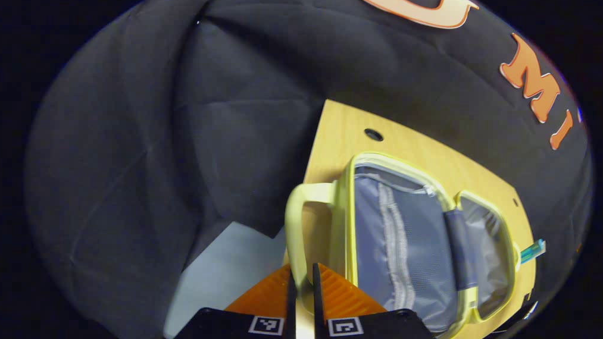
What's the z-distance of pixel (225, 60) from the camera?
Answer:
Around 408 millimeters
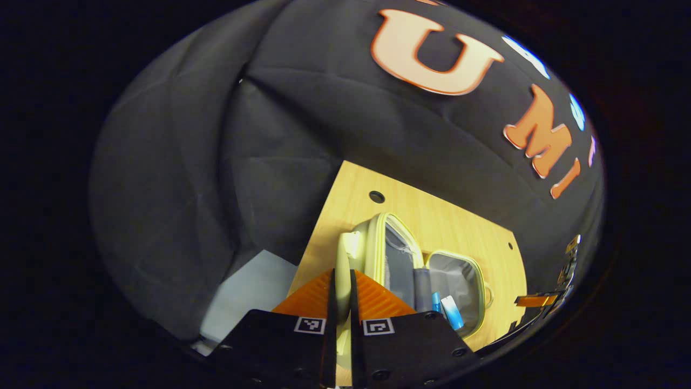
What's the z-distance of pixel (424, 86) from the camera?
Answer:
Around 336 millimeters
